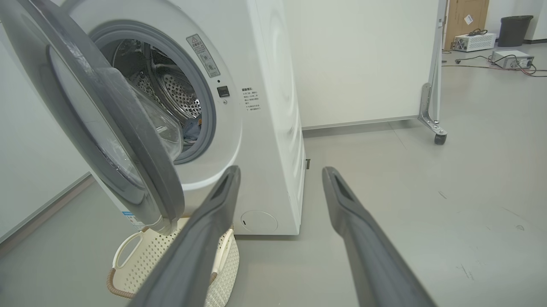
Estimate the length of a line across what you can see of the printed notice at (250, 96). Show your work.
True span ~ 4.4 cm
Edges: (249, 87), (253, 110)
Span in the image = sqrt((253 - 249)**2 + (110 - 87)**2) = 23 px
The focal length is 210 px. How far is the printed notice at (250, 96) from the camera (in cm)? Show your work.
Depth = focal length * true span / span in the image = 210 * 4.4 / 23 = 40.2 cm
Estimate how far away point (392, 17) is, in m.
0.810
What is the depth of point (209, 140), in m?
0.482
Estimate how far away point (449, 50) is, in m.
2.290
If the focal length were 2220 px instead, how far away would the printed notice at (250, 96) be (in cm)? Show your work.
Depth = focal length * true span / span in the image = 2220 * 4.4 / 23 = 424.7 cm
